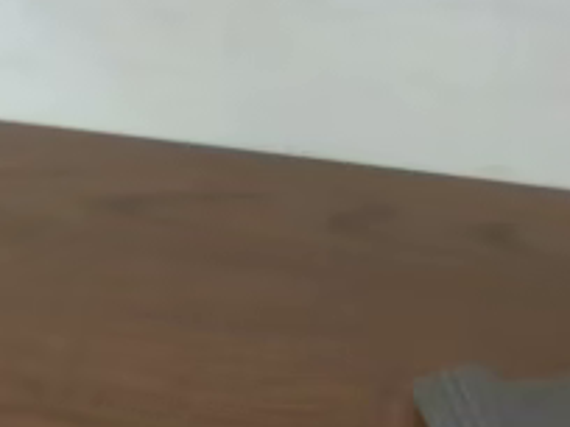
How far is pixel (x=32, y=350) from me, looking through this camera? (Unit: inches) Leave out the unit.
15.6
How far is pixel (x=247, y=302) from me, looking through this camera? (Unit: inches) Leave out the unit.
17.6
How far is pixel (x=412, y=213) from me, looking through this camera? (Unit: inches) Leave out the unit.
21.7
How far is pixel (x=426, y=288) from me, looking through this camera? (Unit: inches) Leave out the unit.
18.7
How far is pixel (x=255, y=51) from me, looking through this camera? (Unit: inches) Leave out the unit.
22.8
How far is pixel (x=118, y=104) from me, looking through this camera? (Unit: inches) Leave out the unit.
23.8
